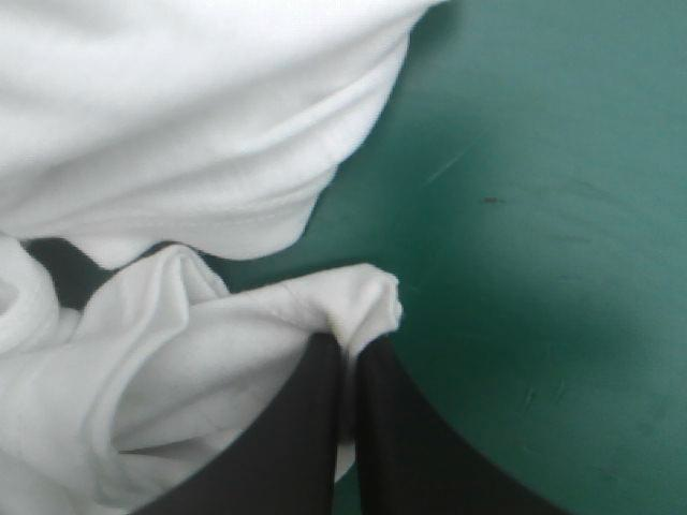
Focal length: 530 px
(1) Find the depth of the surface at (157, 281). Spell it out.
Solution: eleven centimetres
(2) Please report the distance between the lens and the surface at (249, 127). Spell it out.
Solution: ten centimetres
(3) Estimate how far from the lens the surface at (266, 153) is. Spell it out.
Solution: ten centimetres
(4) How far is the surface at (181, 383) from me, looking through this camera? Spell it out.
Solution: eleven centimetres
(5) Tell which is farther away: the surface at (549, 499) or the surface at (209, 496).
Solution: the surface at (549, 499)
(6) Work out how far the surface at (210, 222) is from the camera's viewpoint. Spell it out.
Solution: eleven centimetres
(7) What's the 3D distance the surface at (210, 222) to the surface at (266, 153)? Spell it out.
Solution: two centimetres
